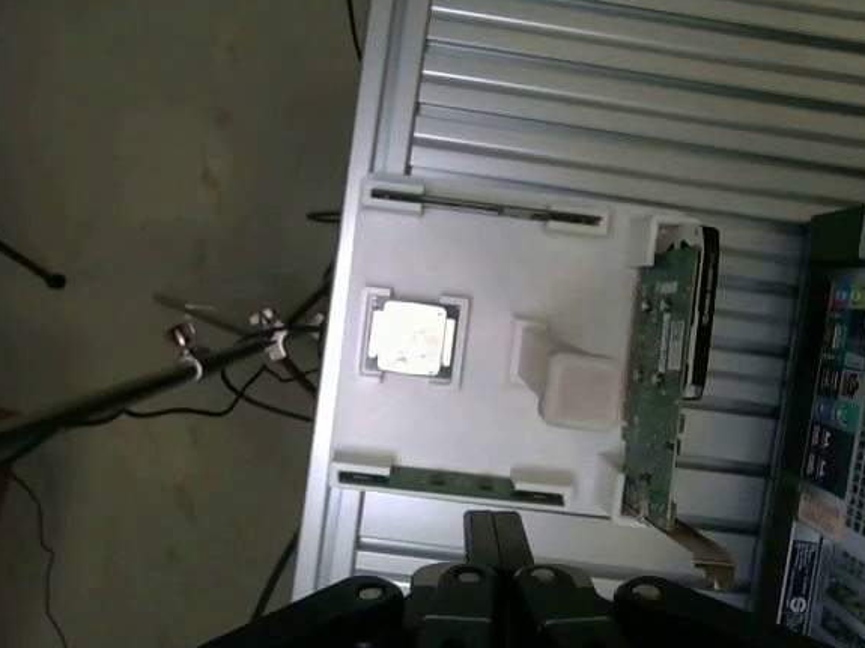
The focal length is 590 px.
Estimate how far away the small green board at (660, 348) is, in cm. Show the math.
Actual size ≈ 14.6 cm
Edge pixels: (643, 517), (670, 250)
Size in the image = √((670 − 643)² + (517 − 250)²) = 268 px
Depth = focal length × actual size ÷ size in the image = 590 × 14.6 ÷ 268 = 32.1 cm
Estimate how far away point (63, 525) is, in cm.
123.8
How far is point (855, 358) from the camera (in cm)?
33.3
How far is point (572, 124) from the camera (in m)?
0.376
